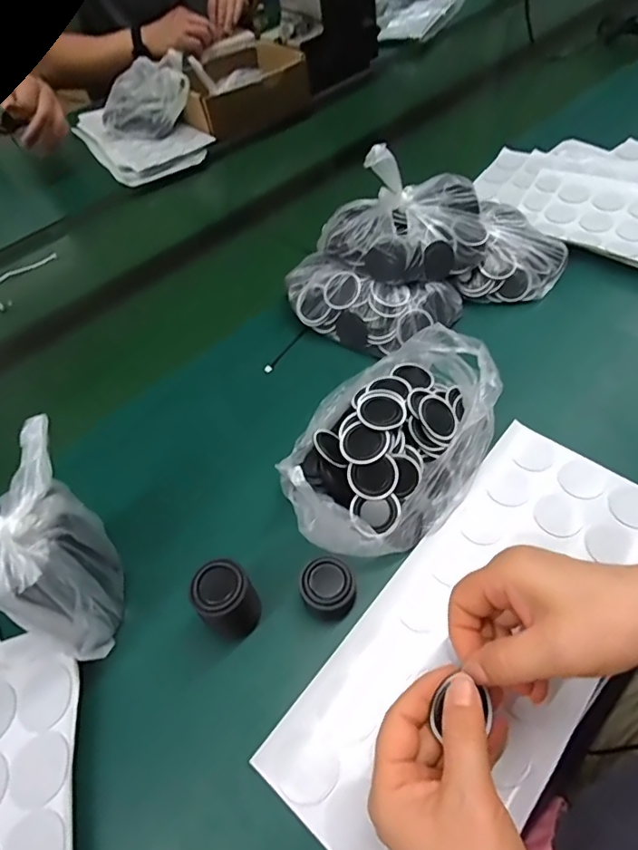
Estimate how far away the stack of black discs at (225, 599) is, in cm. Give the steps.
Endpoints: (204, 564), (246, 636)
Actual size: about 5.8 cm
Apparent size = sqrt((246 - 204)^2 + (636 - 564)^2) = 83 px
Focal length: about 500 px
Distance from the camera = focal length * actual size / apparent size = 500 * 5.8 / 83 = 34.9 cm
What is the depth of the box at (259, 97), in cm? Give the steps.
Endpoints: (183, 115), (307, 66)
Actual size: about 23.4 cm
Apparent size = sqrt((307 - 183)^2 + (115 - 66)^2) = 133 px
Distance from the camera = focal length * actual size / apparent size = 500 * 23.4 / 133 = 88.0 cm
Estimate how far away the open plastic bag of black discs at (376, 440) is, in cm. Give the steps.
Endpoints: (299, 532), (499, 372)
Actual size: about 20.5 cm
Apparent size = sqrt((499 - 299)^2 + (532 - 372)^2) = 256 px
Distance from the camera = focal length * actual size / apparent size = 500 * 20.5 / 256 = 40.0 cm
